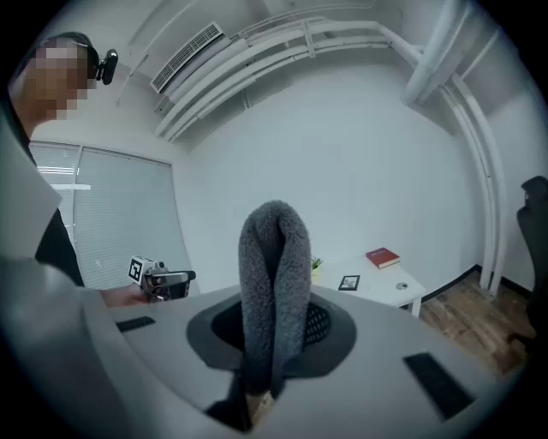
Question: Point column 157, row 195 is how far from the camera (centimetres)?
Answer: 113.3 centimetres.

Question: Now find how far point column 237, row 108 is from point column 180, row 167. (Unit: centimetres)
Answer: 106.7 centimetres.

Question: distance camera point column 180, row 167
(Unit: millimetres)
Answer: 1445 millimetres.

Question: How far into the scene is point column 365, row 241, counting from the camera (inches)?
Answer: 37.7 inches.

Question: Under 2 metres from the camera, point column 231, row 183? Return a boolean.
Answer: True

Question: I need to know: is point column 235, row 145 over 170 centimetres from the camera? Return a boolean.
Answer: False

